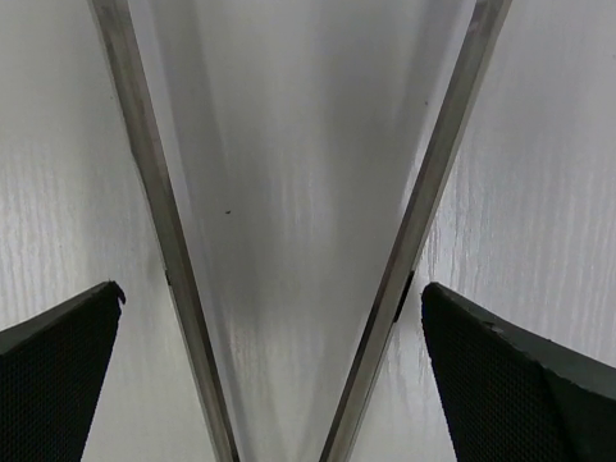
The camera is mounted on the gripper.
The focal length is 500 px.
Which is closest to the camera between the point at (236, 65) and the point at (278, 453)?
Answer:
The point at (236, 65).
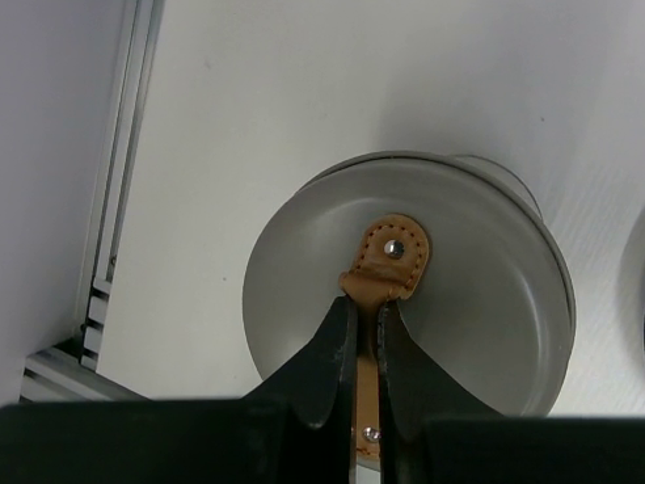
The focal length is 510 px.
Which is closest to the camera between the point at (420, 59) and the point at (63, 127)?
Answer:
The point at (420, 59).
